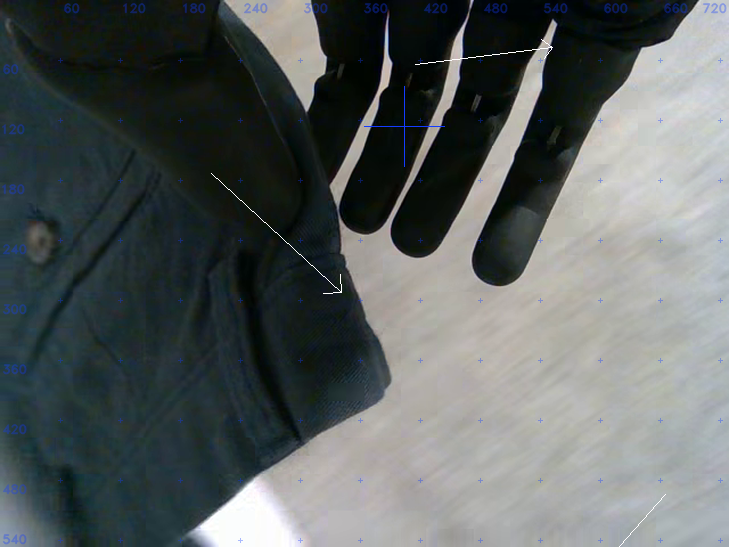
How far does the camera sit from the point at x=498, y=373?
524 mm
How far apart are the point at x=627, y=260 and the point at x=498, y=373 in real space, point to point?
196 mm
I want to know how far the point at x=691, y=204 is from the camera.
503 mm
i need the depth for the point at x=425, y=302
560 mm
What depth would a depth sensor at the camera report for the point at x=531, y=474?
498 mm
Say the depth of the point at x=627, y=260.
510 mm
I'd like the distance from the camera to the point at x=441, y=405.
534 mm
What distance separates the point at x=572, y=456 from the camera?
491 mm
